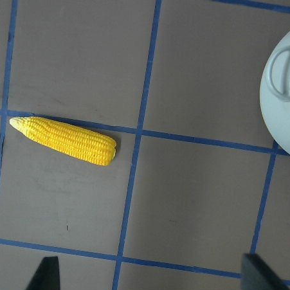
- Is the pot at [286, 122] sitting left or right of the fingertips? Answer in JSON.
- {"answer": "right"}
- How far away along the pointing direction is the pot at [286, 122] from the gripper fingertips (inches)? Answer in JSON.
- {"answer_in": 10.9}
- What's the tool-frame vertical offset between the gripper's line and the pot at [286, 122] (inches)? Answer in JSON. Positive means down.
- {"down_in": -3.0}
